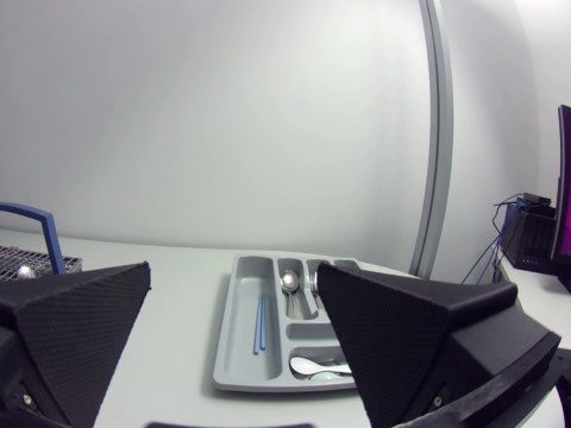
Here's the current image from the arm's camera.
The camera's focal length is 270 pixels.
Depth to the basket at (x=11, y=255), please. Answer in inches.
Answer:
10.2 inches
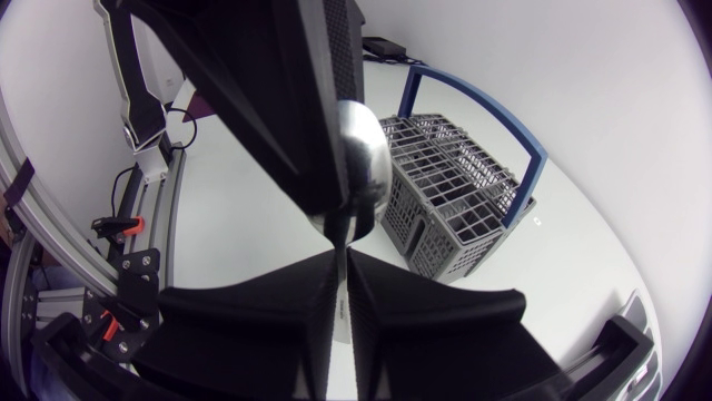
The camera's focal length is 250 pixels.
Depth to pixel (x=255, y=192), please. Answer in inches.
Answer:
16.2 inches
